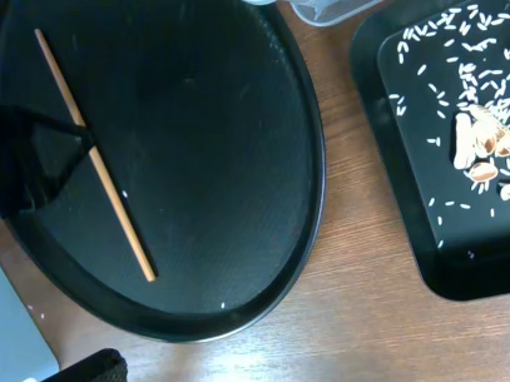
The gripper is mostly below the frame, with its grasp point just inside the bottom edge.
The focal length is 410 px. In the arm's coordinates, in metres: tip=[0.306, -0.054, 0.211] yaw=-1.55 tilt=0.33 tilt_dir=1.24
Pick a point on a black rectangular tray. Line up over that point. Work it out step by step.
Black rectangular tray: at (485, 256)
Going straight down, the gripper lands at: (408, 186)
Offset right in the picture ≈ 0.057 m
Offset up in the picture ≈ -0.049 m
Picture right, in the arm's axes = (cos(yaw), sin(yaw)) = (cos(-1.55), sin(-1.55)) = (0.021, -1.000)
Picture up, in the arm's axes = (-sin(yaw), cos(yaw)) = (1.000, 0.021)
Move = offset right × picture right + offset up × picture up = 0.057 × (0.021, -1.000) + (-0.049) × (1.000, 0.021) = (-0.048, -0.058) m
Goal = tip + move = (0.306, -0.054) + (-0.048, -0.058) = (0.258, -0.112) m
Distance to move = √((-0.048)² + (-0.058)²) = 0.075 m
Lined up before the move (within 0.02 m)? 0.075 ≥ 0.02, so no
